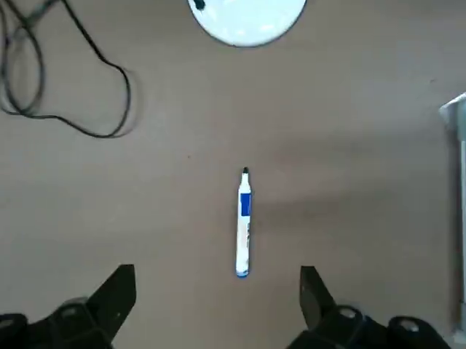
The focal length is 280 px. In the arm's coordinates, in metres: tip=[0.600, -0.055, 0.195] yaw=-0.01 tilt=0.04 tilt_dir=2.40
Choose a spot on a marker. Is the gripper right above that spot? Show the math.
Marker: at (245, 194)
Going straight down, the gripper lands at: (234, 203)
Gap right in the image ≈ 0.012 m
Gap up in the image ≈ 0.013 m
Image right, in the arm's axes = (cos(yaw), sin(yaw)) = (cos(-0.01), sin(-0.01)) = (1.000, -0.010)
Image up, in the arm's axes = (-sin(yaw), cos(yaw)) = (0.010, 1.000)
Move = gap right × image right + gap up × image up = 0.012 × (1.000, -0.010) + 0.013 × (0.010, 1.000) = (0.012, 0.013) m
Target = tip + move = (0.600, -0.055) + (0.012, 0.013) = (0.612, -0.042) m
Distance to move = √(0.012² + 0.013²) = 0.018 m
Lined up (within 0.02 m)? 0.018 < 0.02, so yes
